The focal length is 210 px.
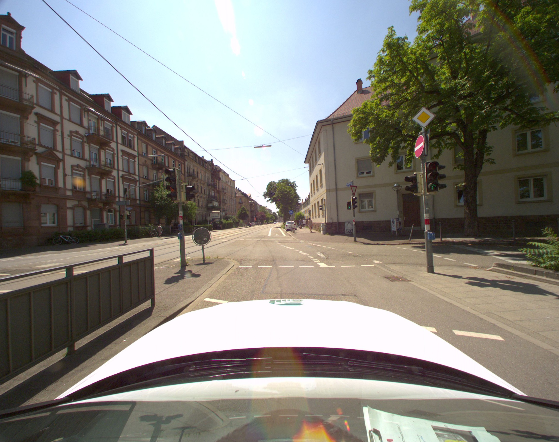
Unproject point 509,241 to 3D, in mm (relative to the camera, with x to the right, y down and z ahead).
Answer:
(10859, 1034, 10041)

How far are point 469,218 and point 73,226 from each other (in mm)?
34201

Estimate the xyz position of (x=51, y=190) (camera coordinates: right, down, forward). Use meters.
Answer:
(-22.08, -2.70, 19.87)

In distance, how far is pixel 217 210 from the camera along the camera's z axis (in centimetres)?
6075

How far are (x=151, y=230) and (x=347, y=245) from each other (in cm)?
2627

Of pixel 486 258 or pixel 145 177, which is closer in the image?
pixel 486 258

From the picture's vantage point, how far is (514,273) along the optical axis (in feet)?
16.7

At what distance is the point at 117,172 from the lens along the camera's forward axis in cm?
2795

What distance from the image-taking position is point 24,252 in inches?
601

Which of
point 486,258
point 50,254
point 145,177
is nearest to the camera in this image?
point 486,258

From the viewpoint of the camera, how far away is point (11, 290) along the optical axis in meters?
5.20

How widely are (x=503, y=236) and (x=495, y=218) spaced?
12.1ft

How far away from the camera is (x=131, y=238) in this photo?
2533 centimetres

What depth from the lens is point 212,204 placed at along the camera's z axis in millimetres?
59222

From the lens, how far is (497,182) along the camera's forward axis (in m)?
14.0

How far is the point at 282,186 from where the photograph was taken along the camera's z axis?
49.4 metres

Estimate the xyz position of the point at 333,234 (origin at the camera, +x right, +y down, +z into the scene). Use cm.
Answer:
(447, 129, 1877)

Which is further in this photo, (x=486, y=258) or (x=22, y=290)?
(x=486, y=258)

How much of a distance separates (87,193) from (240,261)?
2609cm

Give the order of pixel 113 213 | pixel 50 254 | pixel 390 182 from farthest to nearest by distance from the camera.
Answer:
pixel 113 213 > pixel 390 182 > pixel 50 254

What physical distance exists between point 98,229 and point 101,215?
294cm

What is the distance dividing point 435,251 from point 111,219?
3410 cm

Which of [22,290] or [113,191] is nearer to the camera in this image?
[22,290]
